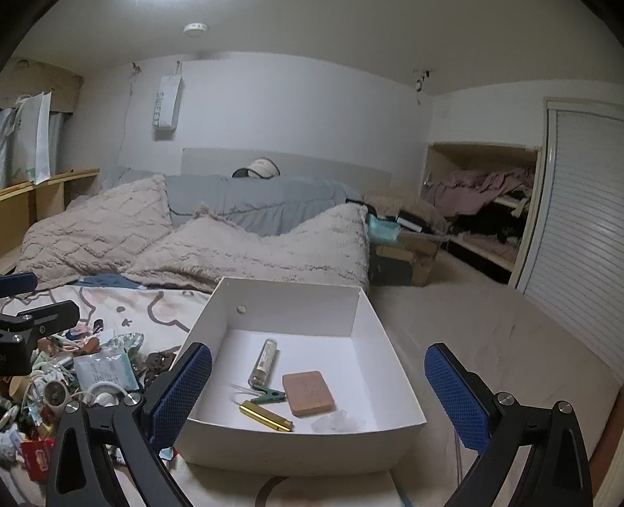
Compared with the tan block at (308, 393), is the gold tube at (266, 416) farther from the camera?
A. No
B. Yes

A

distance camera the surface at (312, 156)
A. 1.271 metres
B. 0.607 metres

A

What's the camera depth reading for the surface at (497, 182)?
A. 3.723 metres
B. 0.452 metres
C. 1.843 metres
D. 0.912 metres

D

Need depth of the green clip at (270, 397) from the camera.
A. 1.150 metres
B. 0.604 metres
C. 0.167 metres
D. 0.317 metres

D

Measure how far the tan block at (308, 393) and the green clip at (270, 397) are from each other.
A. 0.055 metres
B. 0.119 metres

A

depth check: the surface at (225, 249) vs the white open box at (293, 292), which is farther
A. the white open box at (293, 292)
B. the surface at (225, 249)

B

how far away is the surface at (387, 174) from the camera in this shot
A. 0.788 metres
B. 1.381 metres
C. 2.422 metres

B

